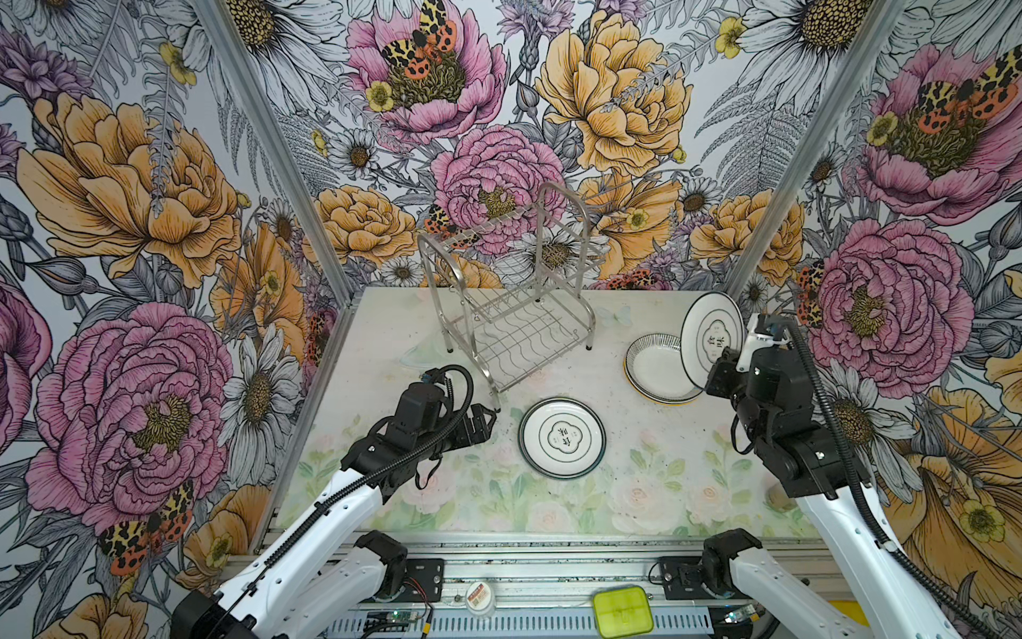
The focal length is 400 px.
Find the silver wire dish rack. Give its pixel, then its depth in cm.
(518, 309), 76.6 cm
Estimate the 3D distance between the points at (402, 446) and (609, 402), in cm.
57.1
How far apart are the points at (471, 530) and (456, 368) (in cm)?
36.9
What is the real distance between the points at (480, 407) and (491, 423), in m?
0.05
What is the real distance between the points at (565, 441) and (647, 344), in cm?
35.5
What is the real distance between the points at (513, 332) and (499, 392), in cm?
20.3
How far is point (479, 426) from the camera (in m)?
0.70
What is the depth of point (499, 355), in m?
1.03
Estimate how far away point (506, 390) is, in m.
0.94
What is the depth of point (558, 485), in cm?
87.2
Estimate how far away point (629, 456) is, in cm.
91.7
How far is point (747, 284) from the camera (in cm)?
120.4
